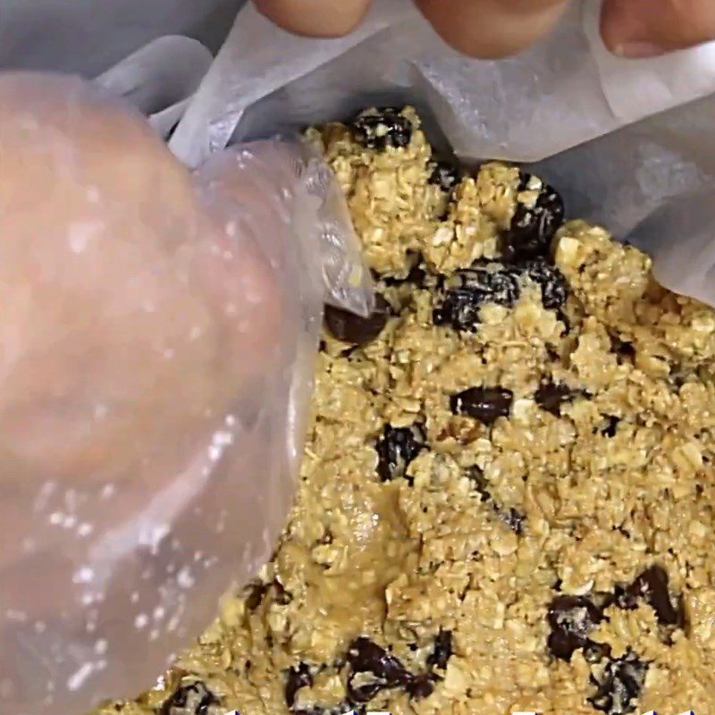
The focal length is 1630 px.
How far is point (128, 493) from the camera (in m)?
0.215
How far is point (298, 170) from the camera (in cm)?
25.9
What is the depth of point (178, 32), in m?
0.255
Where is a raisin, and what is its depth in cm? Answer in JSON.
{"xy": [533, 222], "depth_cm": 27.6}
